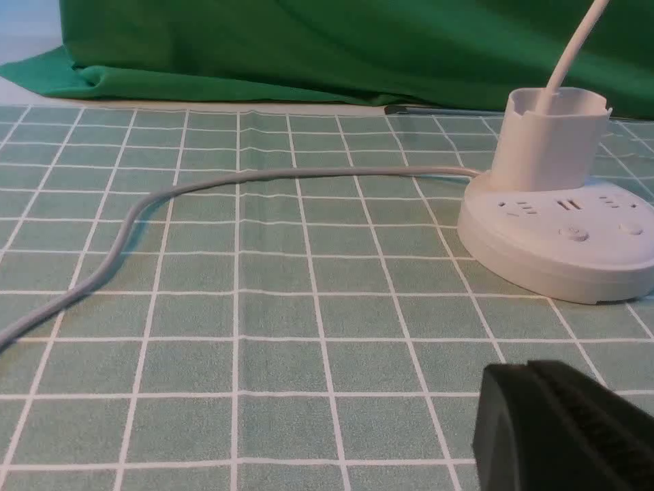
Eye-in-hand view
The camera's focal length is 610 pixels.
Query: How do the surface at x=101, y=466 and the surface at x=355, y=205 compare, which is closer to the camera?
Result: The surface at x=101, y=466.
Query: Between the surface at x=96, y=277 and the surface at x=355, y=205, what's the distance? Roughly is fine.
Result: 20 cm.
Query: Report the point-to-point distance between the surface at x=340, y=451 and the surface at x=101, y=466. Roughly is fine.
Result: 11 cm.
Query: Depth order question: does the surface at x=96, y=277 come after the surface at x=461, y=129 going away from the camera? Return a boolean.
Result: False
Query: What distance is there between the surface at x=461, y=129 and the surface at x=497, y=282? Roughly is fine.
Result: 24 cm.
